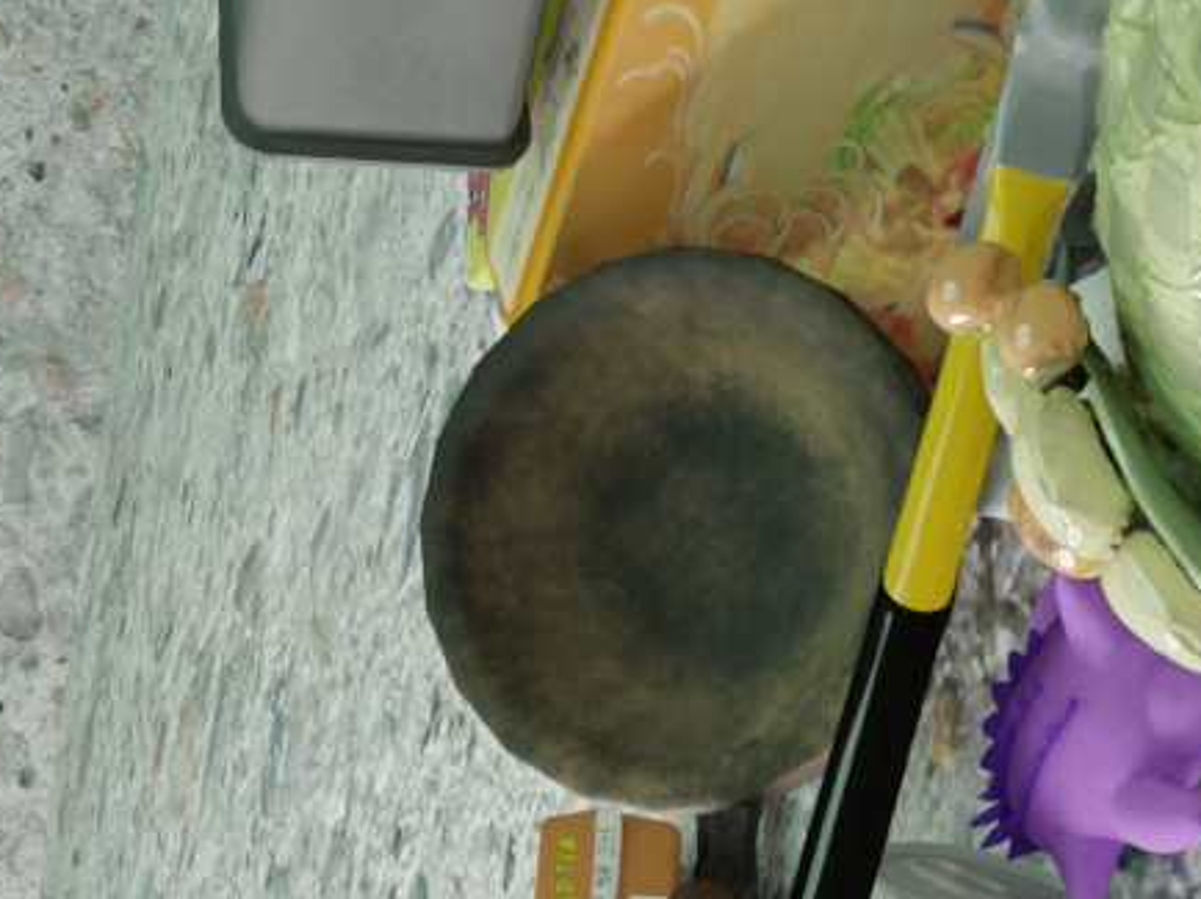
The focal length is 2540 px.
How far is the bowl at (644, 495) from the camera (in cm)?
75.3
